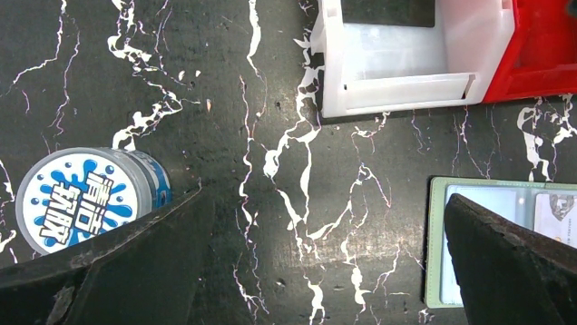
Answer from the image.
<question>What direction, left or right, puts the gripper in line with the pale VIP card? Reply in plain English.</question>
<answer>Right, that's it.</answer>
<question>What's the horizontal offset of the round blue-and-white tin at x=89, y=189 from the tool tip in this view, in cm? Reply in plain English.</question>
<answer>Approximately 13.0 centimeters to the left.</answer>
<question>How much does the wrist need to advance for the fingertips to be even with the round blue-and-white tin, in cm? Reply in plain English.</question>
<answer>Looks like 3.8 centimeters.</answer>
<question>How far forward of the tool tip is the pale VIP card, along the tool axis, in cm? Reply in plain English.</question>
<answer>Still 8.8 centimeters.</answer>
